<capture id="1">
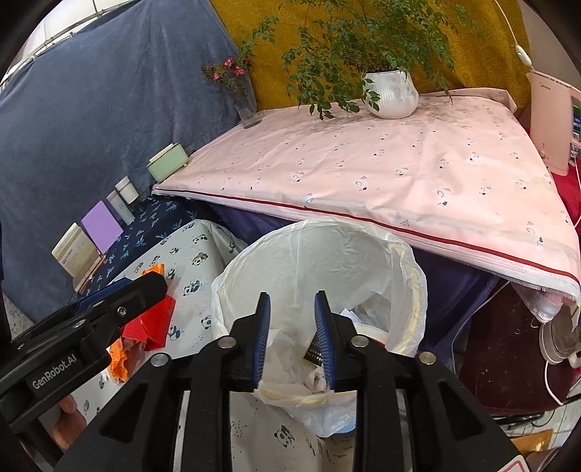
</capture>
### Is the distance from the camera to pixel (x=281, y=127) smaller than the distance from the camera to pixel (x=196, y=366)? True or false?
False

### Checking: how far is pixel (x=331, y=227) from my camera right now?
0.320 m, roughly.

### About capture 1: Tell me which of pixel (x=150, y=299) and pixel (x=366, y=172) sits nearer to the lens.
The nearer one is pixel (x=150, y=299).

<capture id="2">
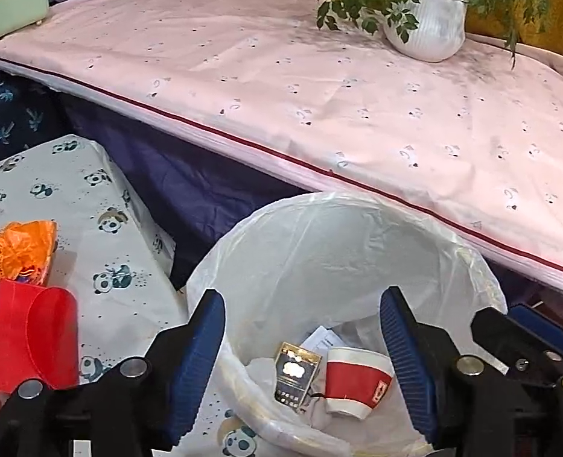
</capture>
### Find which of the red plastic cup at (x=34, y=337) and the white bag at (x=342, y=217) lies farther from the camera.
The white bag sits farther back.

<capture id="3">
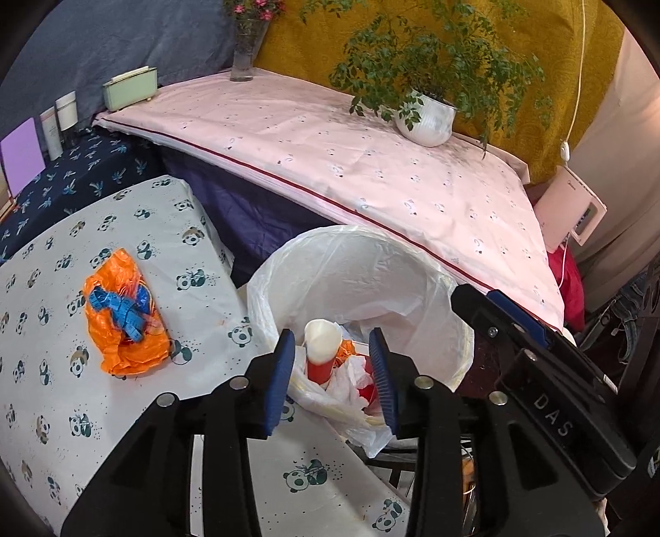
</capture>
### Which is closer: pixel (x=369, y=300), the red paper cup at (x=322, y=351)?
The red paper cup at (x=322, y=351), by the look of it.

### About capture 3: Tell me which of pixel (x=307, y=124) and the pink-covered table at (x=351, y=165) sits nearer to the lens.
It looks like the pink-covered table at (x=351, y=165) is nearer.

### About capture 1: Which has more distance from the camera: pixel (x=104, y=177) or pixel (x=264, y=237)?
Pixel (x=104, y=177), by depth.

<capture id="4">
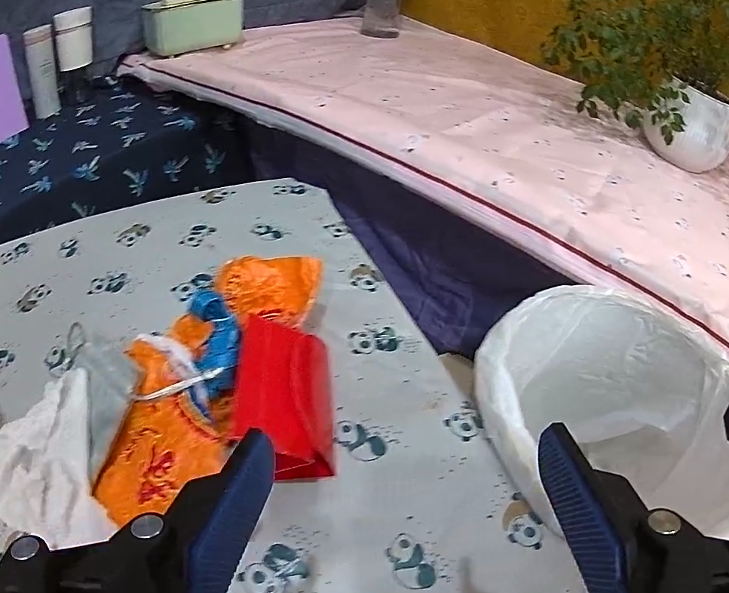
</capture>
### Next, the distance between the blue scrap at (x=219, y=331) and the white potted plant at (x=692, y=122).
Estimated: 0.702 m.

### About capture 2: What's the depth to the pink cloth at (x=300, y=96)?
0.454 m or so.

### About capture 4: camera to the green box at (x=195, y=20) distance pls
It's 0.734 m away.

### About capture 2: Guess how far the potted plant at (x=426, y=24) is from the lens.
Maybe 0.535 m.

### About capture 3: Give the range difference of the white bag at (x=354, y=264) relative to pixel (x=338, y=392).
Around 0.068 m deeper.

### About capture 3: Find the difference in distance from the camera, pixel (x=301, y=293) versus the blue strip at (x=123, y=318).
Close to 0.209 m.

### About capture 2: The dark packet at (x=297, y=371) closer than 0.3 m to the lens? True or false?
False

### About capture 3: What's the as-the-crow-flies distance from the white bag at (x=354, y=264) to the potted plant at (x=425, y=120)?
~0.436 m

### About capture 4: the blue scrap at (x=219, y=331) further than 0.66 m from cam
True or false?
False

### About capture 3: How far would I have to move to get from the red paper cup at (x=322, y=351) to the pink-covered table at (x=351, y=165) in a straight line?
The distance is about 0.308 m.

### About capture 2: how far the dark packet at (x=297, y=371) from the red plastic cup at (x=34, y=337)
Best guess: 0.335 m.

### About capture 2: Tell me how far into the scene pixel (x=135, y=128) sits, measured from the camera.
Approximately 0.685 m.

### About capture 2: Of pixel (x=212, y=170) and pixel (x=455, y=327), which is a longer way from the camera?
I think pixel (x=212, y=170).

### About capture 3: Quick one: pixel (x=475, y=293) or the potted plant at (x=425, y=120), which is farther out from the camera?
Farther: the potted plant at (x=425, y=120)

